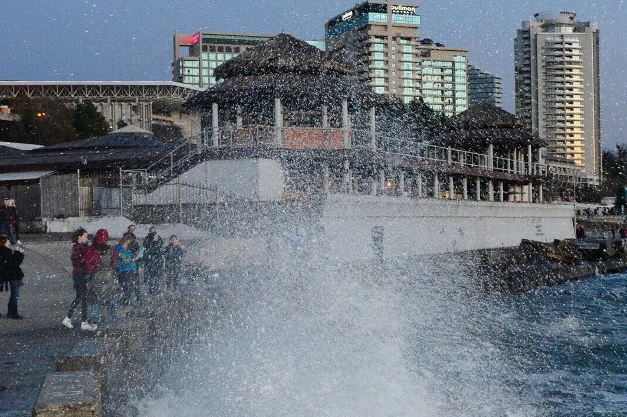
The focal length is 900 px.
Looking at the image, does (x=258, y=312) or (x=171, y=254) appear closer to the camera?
(x=258, y=312)

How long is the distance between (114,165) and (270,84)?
7377mm

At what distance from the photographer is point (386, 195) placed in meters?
41.5

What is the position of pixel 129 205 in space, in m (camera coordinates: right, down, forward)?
(-6.20, -0.05, 32.57)

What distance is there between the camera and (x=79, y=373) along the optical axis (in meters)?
7.22

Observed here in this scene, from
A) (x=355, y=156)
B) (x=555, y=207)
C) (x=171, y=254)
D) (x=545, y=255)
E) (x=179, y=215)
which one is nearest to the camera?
(x=171, y=254)

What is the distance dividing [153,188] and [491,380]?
58.1 ft

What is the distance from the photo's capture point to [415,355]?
18.8 metres

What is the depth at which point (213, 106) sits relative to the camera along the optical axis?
39042 mm

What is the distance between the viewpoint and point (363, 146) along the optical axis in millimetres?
39358

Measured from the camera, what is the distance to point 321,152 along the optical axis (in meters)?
38.3

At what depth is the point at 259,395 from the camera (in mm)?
9969

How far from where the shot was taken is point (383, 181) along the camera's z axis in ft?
152

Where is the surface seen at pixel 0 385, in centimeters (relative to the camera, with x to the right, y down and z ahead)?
(-306, 178, 945)

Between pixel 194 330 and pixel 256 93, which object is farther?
pixel 256 93

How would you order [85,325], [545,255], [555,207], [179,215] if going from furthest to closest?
[555,207], [545,255], [179,215], [85,325]

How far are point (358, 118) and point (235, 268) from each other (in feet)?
62.6

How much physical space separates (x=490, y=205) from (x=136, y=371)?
4272cm

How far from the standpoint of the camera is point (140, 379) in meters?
10.5

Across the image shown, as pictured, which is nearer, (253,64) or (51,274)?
(51,274)

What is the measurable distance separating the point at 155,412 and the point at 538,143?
58.4 meters

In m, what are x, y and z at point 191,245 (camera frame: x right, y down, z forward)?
(-3.33, 1.07, 26.15)

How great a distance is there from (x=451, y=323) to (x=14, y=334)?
737 inches
